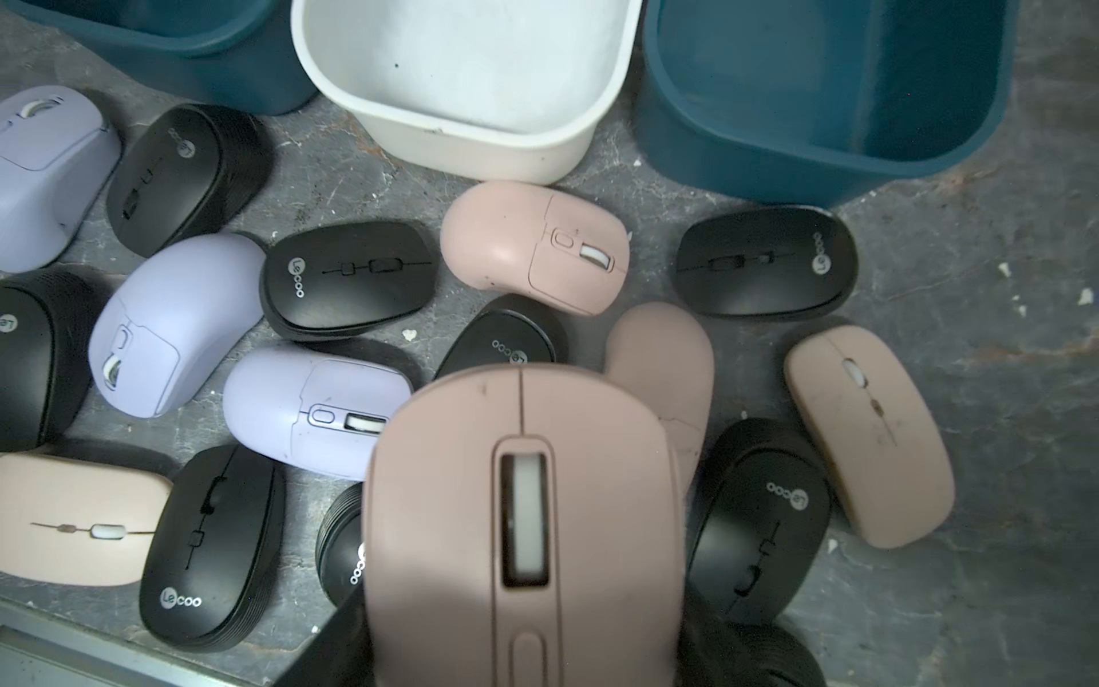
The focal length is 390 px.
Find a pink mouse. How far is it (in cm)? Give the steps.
Location: (528, 239)
Endpoints: (443, 220), (627, 268)
Apparent size = sqrt((627 - 443)^2 + (268 - 220)^2) = 190 px
Real size: about 10.7 cm
Depth = focal length * real size / apparent size = 390 * 10.7 / 190 = 22.0 cm
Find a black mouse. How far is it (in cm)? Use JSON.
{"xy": [208, 578], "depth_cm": 19.3}
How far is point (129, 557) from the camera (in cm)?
20.5
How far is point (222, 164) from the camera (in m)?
0.22
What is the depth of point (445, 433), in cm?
6.9
